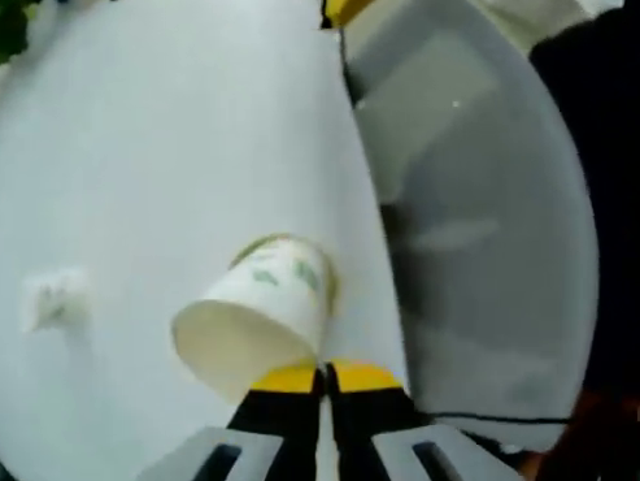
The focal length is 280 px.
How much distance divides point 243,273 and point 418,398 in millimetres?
273

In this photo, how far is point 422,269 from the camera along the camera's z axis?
272mm

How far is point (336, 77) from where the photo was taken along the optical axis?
27.3cm

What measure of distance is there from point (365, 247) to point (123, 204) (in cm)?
25.8

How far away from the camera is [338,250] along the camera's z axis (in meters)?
0.26

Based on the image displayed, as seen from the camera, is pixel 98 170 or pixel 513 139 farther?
pixel 98 170

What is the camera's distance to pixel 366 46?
24.2cm

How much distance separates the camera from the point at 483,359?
20.7 cm

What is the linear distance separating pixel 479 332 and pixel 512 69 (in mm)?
234

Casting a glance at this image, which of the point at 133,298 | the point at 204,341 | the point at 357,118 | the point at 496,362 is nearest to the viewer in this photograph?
the point at 204,341

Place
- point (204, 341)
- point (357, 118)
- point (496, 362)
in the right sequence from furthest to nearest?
point (357, 118), point (496, 362), point (204, 341)

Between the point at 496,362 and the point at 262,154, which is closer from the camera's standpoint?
the point at 496,362

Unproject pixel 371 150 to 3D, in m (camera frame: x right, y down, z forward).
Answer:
(0.055, -0.096, 0.282)

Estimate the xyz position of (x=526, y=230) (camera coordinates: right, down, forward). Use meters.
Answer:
(0.166, -0.008, 0.178)

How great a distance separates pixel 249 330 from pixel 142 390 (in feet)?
0.85

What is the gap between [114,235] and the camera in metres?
0.24

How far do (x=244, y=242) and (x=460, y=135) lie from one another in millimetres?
225

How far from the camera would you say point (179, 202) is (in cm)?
24.8

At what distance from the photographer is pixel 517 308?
0.598ft

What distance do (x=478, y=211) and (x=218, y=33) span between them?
365mm

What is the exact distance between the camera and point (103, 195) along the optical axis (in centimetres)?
23.8

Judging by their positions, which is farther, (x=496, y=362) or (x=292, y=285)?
(x=496, y=362)

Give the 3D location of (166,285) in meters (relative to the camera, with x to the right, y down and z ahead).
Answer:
(-0.151, 0.044, 0.241)
